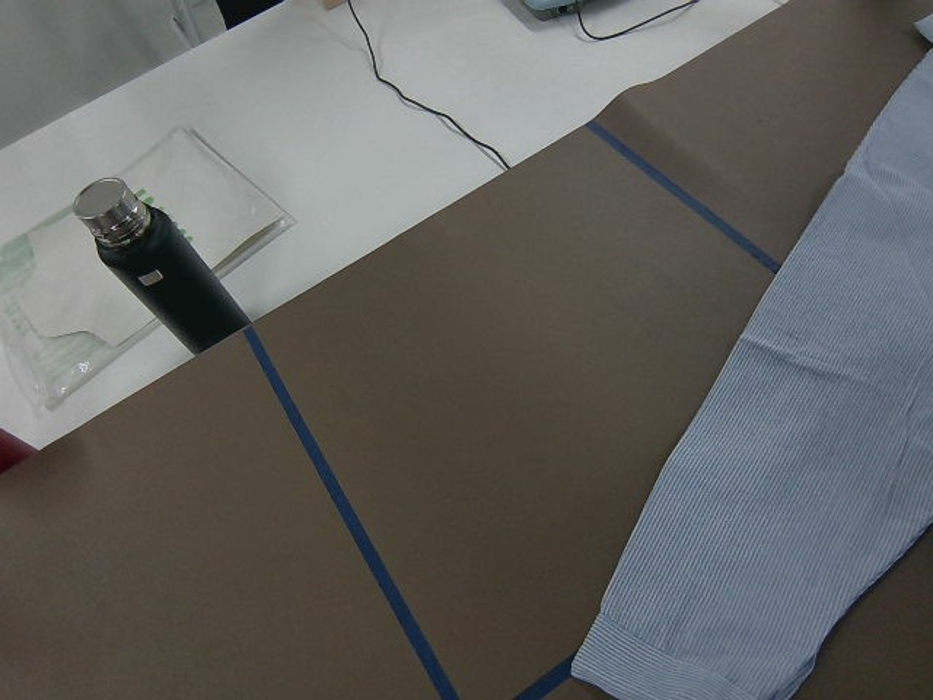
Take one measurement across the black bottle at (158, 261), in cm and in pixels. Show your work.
Real span ≈ 6.6 cm
Edge pixels: (128, 286), (186, 240)
Apparent span = sqrt((186 - 128)^2 + (286 - 240)^2) = 74 px
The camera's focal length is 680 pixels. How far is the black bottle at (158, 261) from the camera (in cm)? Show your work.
Depth = focal length * real span / apparent span = 680 * 6.6 / 74 = 60.6 cm
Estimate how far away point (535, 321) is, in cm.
58.2
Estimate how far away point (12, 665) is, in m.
0.504
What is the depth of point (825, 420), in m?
0.493
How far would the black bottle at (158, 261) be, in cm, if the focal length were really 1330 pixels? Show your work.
Depth = focal length * real span / apparent span = 1330 * 6.6 / 74 = 118.6 cm
